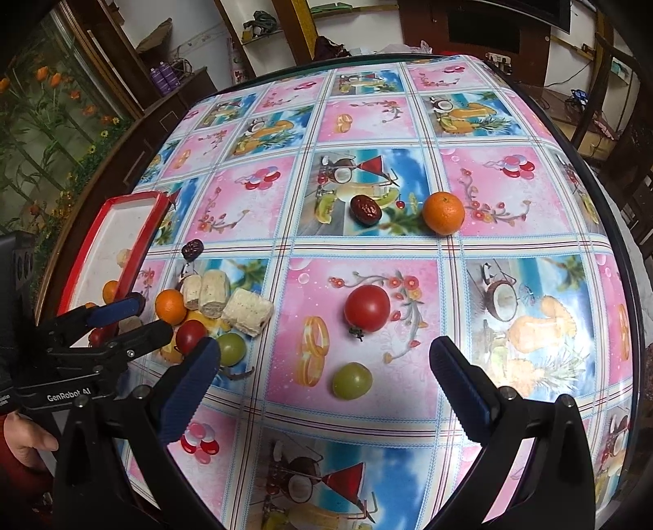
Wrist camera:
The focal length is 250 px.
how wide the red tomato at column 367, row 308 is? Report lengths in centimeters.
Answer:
3.1
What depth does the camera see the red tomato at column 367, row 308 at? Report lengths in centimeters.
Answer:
15.7
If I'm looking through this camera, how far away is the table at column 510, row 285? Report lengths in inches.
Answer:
6.1
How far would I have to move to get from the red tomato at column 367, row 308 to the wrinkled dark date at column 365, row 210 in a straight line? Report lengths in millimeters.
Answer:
87
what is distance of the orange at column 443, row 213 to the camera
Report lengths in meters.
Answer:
0.173
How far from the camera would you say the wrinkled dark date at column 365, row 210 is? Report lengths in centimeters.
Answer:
20.3
